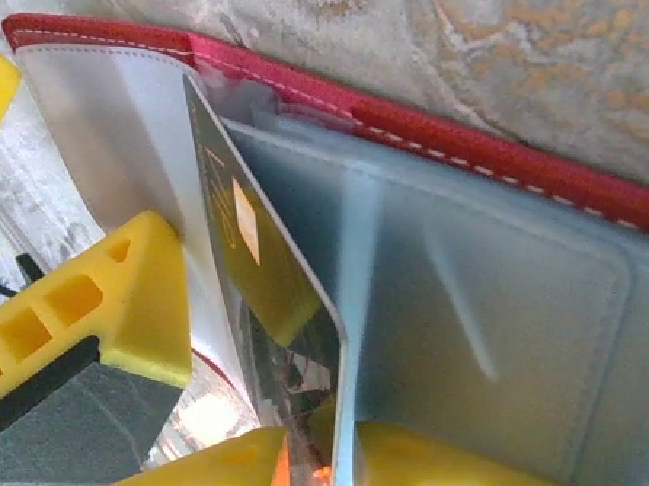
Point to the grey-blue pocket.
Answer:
[501,309]

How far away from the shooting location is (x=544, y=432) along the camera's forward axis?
0.069 metres

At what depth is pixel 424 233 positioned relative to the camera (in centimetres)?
6.8

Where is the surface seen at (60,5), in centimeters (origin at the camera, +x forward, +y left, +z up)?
(14.5, 6.9, 6.2)

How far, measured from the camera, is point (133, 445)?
136mm

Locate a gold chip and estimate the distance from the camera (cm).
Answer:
(245, 214), 8.7 cm

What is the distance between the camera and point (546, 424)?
0.224ft

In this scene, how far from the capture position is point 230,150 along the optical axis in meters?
0.083

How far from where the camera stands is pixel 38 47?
4.47 inches

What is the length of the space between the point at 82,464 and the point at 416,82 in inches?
4.38

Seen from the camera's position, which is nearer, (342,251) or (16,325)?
(342,251)

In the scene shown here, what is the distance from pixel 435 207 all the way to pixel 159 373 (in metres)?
0.086

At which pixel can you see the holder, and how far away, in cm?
(473, 154), 6.2 cm

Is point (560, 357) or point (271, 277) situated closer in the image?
point (560, 357)

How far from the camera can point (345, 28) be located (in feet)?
0.231

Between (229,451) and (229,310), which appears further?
(229,310)

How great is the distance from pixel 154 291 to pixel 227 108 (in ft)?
0.179

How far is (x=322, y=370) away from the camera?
0.078 metres

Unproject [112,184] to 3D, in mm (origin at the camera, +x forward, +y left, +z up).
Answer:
(137, 51, 14)

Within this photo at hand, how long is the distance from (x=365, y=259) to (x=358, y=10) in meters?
0.032
